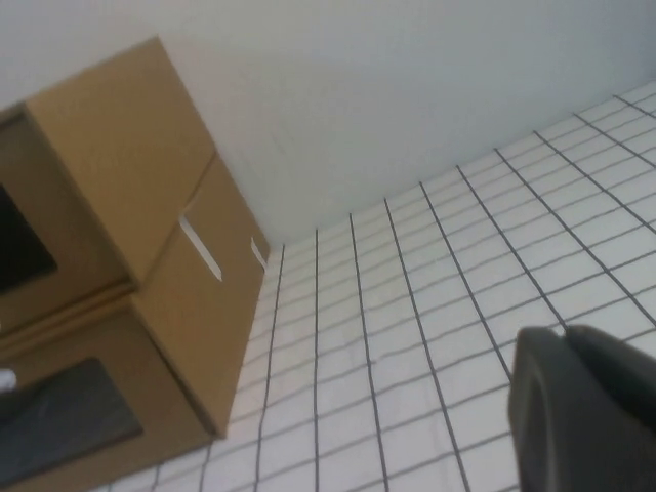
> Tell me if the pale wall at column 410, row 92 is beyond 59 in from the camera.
nope
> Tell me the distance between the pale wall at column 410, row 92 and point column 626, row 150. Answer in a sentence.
A string stretched from the pale wall at column 410, row 92 to point column 626, row 150 would measure 9.5 in.
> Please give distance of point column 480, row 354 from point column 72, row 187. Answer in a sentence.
The 3D distance between point column 480, row 354 and point column 72, row 187 comes to 11.9 in.
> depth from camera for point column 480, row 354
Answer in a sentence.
The distance from the camera to point column 480, row 354 comes out to 17.4 in.
